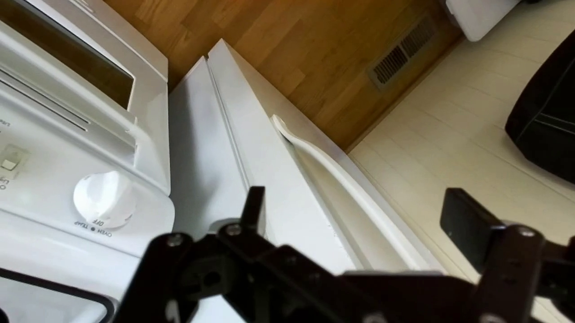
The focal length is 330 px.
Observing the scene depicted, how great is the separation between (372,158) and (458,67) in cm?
45.9

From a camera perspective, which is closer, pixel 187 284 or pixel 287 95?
pixel 187 284

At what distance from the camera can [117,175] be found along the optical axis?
32.8cm

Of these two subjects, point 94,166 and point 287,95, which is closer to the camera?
point 94,166

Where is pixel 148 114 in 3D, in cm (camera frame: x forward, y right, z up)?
(52.0, -22.3, 7.6)

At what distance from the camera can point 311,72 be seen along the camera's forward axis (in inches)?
47.39

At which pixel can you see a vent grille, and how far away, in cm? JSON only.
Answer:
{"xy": [401, 54], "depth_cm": 127.5}

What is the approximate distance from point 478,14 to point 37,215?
1342 mm

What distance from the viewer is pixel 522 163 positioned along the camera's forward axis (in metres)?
0.911

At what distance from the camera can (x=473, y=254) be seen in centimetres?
13.4

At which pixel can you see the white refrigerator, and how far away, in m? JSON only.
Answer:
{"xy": [287, 189], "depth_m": 0.414}

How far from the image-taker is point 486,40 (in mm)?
1208

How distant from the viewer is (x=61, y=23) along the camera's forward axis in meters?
0.570

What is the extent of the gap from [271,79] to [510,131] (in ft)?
2.496

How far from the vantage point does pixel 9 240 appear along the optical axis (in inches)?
10.54

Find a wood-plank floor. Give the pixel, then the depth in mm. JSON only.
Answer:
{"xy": [278, 49], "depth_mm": 1127}

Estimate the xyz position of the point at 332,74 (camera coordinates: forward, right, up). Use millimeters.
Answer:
(1234, 157, 330)

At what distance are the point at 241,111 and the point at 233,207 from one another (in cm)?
22.8

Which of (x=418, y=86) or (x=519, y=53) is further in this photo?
(x=418, y=86)

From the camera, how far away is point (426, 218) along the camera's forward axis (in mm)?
1023
